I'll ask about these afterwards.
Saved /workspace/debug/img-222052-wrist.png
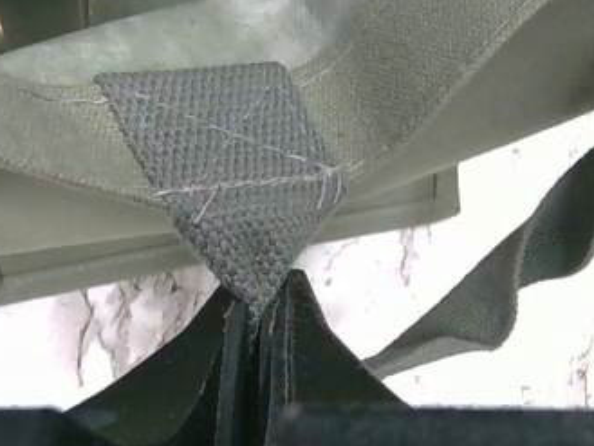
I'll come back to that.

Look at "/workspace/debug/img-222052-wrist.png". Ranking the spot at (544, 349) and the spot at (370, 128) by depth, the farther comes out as the spot at (544, 349).
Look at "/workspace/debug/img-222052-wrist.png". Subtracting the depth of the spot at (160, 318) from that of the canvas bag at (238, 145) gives -22.5 cm.
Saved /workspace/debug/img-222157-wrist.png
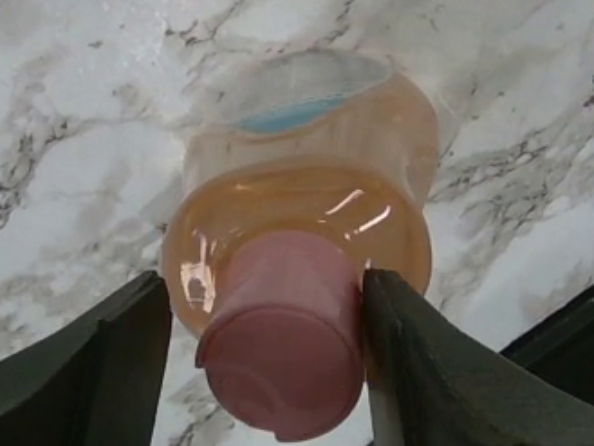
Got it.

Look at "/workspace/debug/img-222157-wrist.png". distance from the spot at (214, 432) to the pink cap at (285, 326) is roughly 28.0 cm
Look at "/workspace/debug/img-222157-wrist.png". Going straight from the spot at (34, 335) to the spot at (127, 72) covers 14.8 cm.
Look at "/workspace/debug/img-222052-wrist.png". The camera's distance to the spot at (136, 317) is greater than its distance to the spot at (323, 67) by 20.6 cm.
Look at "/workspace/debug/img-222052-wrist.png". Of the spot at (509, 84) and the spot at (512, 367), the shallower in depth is the spot at (509, 84).
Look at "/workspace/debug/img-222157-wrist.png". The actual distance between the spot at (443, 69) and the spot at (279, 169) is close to 16.9 cm.
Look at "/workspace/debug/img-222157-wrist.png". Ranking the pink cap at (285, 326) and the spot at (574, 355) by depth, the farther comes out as the spot at (574, 355).
